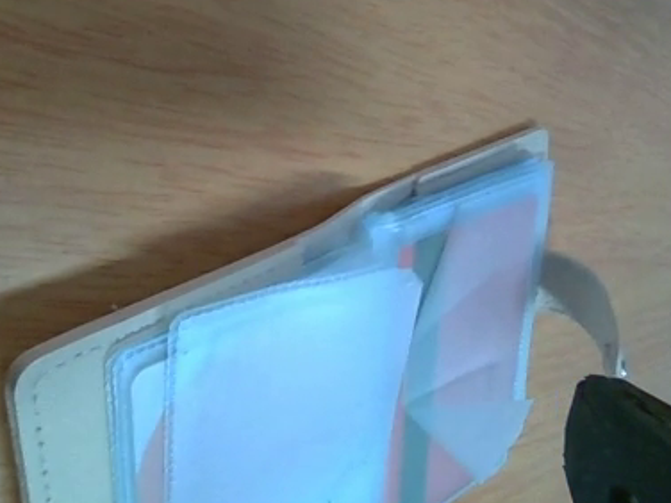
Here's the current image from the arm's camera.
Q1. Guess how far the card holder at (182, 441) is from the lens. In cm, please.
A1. 12.4 centimetres.

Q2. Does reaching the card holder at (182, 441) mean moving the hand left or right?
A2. Left.

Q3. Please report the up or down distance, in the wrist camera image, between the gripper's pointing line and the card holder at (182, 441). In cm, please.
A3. Down 2.6 centimetres.

